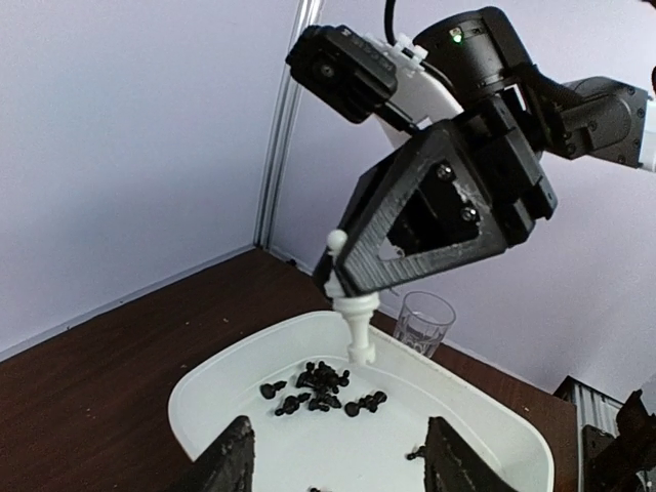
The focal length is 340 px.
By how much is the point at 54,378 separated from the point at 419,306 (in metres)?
0.518

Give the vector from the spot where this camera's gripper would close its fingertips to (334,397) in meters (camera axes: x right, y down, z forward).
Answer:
(-0.004, 0.121, 0.309)

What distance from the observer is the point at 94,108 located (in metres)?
0.339

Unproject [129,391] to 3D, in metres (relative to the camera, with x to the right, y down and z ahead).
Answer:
(-0.244, 0.159, 0.336)

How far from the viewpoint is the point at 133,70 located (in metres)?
0.362

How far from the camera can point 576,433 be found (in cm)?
41.1

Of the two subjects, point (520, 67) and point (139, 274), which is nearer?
point (520, 67)

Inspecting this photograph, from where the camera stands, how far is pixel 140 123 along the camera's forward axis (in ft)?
1.349

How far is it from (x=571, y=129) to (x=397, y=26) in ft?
1.555

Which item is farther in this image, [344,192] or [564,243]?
[344,192]

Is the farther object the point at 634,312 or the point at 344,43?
the point at 634,312

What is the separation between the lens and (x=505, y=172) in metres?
0.139

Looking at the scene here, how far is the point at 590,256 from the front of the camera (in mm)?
460

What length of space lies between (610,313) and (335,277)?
584 millimetres

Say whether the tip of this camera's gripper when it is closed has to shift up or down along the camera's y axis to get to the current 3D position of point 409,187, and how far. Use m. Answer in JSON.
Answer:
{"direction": "up", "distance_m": 0.081}

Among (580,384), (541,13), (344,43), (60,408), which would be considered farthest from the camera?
(580,384)

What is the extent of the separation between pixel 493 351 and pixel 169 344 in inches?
21.55

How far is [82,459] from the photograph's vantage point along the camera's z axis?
0.240 meters

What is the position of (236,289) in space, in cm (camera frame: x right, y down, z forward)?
(-17.2, 5.7, 57.2)

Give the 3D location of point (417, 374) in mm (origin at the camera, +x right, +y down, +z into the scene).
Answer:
(99, 145, 400)

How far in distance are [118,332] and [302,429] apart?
0.935 feet

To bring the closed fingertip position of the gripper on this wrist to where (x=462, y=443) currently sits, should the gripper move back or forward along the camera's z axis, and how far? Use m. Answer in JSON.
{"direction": "back", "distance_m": 0.018}

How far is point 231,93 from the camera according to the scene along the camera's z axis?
1.748 ft

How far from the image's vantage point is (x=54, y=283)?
0.372m

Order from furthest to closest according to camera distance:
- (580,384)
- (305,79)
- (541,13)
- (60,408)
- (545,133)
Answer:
(580,384), (541,13), (60,408), (545,133), (305,79)

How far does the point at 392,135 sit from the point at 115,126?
39.8 cm

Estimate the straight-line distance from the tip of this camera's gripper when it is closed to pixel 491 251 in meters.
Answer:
0.101
